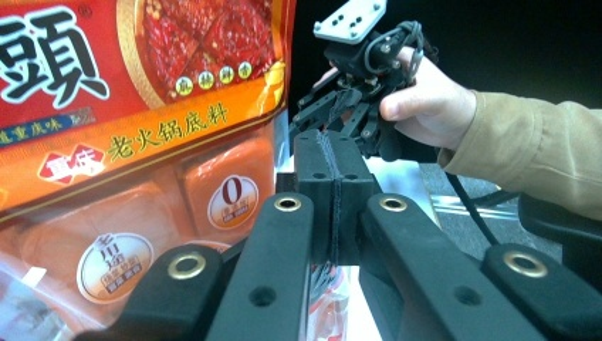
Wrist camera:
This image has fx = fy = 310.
If you measured straight from the surface at (294,284) to the surface at (206,16) with a ruler, what would you get, in meters? Return JSON.
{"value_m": 0.134}

If I'm looking through this camera, how far away is the surface at (328,229), in meters? Return JSON.
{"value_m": 0.094}

Need depth of the large red hotpot-base bag near (107,107) from the camera. In meters, please. Return JSON.
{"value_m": 0.128}

Could you check which is nearer to the camera, the surface at (206,16) or the surface at (324,98)? Return JSON.
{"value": "surface at (206,16)"}

Give the depth of the surface at (121,43) relative to the camera. In meters, please. Return JSON.
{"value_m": 0.123}

How far back from the lens is the surface at (58,33), in meters? Return JSON.
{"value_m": 0.109}

Please tell me the depth of the surface at (294,284) as seen from the camera. In meters, please. Return JSON.
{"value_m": 0.054}

Is the surface at (165,54) nearer than 0.19 m to the camera or not? Return JSON.
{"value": true}

